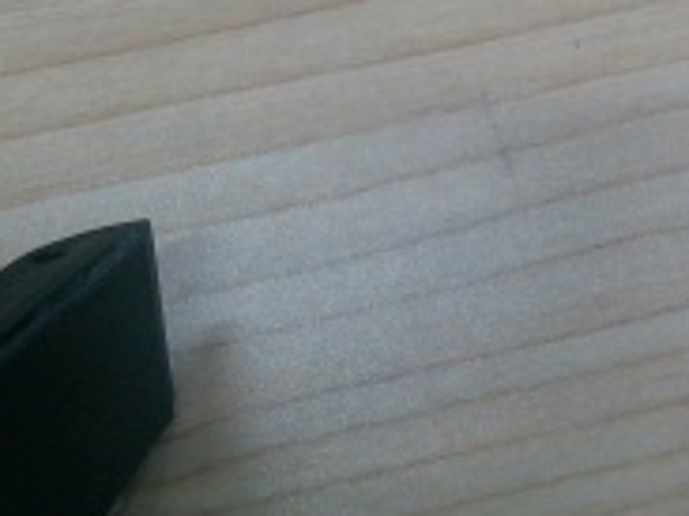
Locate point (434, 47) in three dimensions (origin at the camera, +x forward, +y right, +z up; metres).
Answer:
(0.119, 0.013, 0.031)

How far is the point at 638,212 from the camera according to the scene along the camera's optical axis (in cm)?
10.5

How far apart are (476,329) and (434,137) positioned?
0.094 ft

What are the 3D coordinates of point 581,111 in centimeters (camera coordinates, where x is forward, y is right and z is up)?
(11.2, 3.4, 2.1)

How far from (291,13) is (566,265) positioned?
57mm

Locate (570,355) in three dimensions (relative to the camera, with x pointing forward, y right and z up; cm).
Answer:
(9.9, 2.8, -1.2)

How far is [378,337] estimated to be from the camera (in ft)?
0.342

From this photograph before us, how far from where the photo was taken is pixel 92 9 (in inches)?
5.15

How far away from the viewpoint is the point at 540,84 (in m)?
0.114

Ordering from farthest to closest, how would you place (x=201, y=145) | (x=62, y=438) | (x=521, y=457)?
(x=201, y=145) → (x=521, y=457) → (x=62, y=438)

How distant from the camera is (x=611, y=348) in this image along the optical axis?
0.099 metres

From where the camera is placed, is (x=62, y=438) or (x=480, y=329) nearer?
(x=62, y=438)

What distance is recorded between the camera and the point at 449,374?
0.331ft

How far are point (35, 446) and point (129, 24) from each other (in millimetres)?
77

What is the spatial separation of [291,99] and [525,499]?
0.063 m

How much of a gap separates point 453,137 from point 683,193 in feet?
0.107

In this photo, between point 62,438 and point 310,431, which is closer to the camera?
point 62,438

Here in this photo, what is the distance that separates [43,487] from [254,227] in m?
0.048

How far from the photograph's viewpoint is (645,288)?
0.331 feet

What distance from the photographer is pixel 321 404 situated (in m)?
0.102

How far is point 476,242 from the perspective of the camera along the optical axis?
0.107 metres

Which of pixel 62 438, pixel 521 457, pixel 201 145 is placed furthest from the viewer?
pixel 201 145

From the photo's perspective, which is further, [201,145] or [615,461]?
[201,145]
